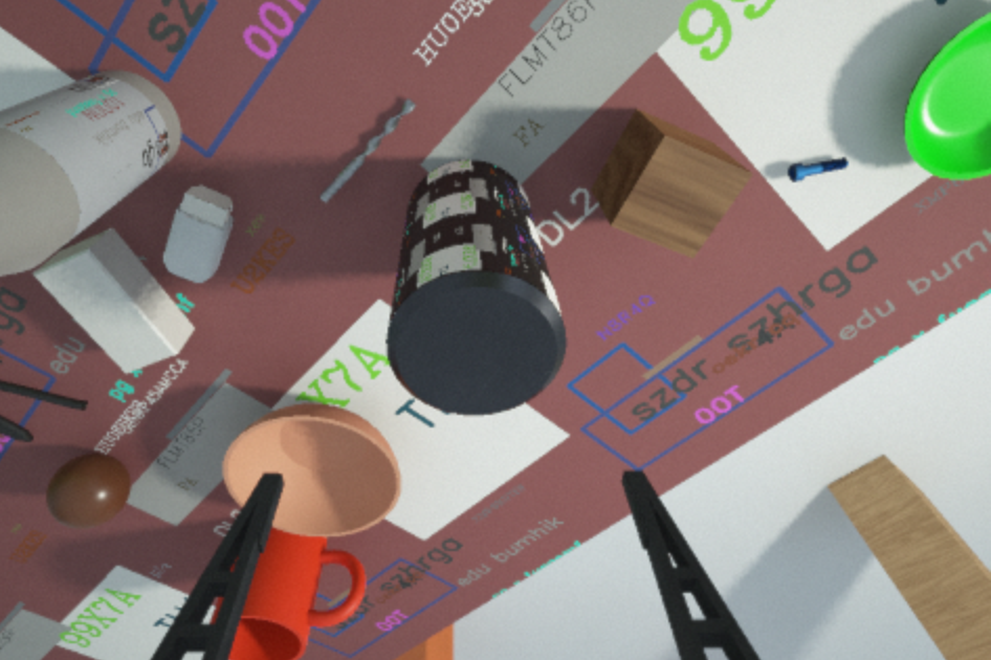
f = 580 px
How far forward until the jaws are level with the block at (x=116, y=300) (centimeters)?
Answer: 15.7
From the wrist camera's point of view, how high or low is the can relative to the gripper's aim (centimeters)?
Answer: up by 1.8
What direction, left or right, puts the gripper in line with the bolt?
Answer: right
